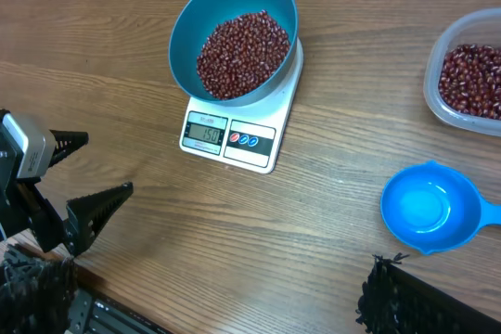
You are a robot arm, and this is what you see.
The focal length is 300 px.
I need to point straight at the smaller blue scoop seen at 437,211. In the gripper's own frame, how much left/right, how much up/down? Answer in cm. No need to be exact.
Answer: 23 centimeters right / 11 centimeters down
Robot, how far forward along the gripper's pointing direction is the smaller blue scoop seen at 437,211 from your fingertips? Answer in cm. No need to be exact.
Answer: 20 centimeters
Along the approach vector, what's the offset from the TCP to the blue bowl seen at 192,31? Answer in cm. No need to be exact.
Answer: 38 centimeters
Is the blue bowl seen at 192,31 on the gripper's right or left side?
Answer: Left
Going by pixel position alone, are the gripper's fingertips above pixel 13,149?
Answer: No
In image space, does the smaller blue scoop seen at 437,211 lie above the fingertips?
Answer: Yes
